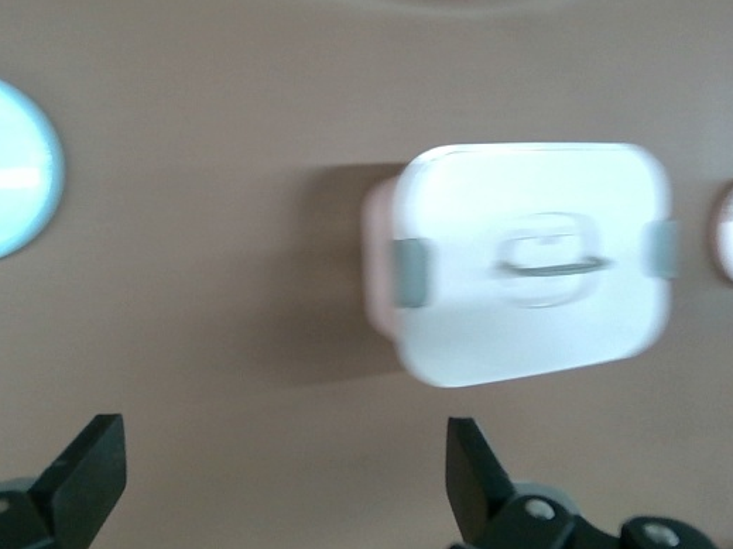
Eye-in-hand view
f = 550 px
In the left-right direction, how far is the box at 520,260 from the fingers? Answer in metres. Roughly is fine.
right 0.21 m

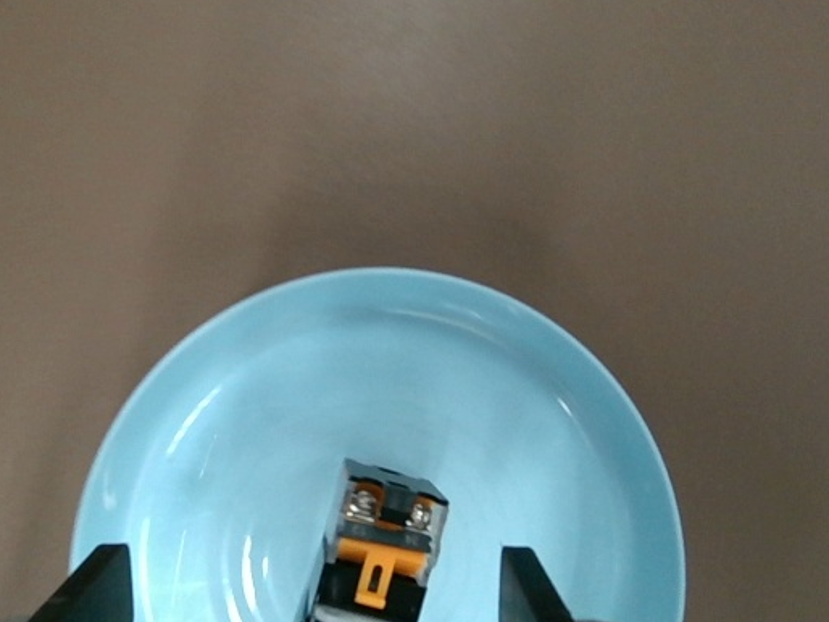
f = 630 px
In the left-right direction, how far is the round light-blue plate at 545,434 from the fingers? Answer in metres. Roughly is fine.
right 0.07 m

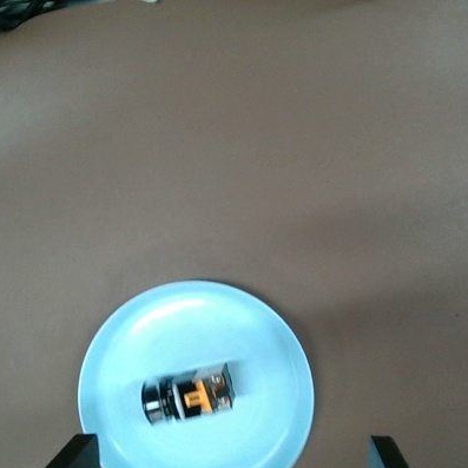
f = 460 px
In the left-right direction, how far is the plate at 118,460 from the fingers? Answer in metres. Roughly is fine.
left 0.11 m

